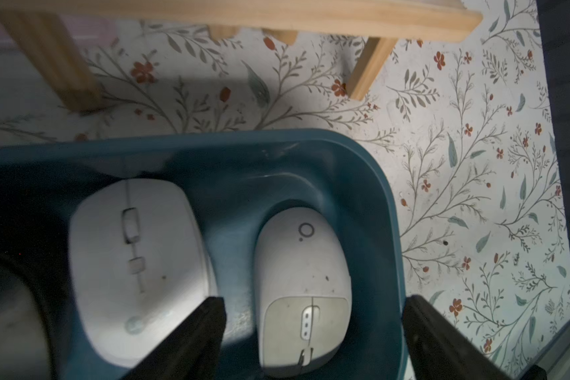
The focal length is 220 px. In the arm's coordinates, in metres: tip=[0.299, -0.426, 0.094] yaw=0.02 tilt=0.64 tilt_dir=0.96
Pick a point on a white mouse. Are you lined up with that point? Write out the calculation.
White mouse: at (142, 272)
Spot straight below the gripper: (285, 276)
Offset right in the image ≈ -0.071 m
Offset up in the image ≈ 0.008 m
Image right, in the arm's axes = (cos(yaw), sin(yaw)) = (cos(0.02), sin(0.02)) = (1.000, 0.020)
Image up, in the arm's axes = (-sin(yaw), cos(yaw)) = (-0.020, 1.000)
Move = offset right × image right + offset up × image up = -0.071 × (1.000, 0.020) + 0.008 × (-0.020, 1.000) = (-0.071, 0.007) m
Target = tip + move = (0.299, -0.426) + (-0.071, 0.007) = (0.228, -0.419) m
Length of the move = √((-0.071)² + 0.007²) = 0.071 m
Lined up (within 0.02 m)? 0.071 ≥ 0.02, so no
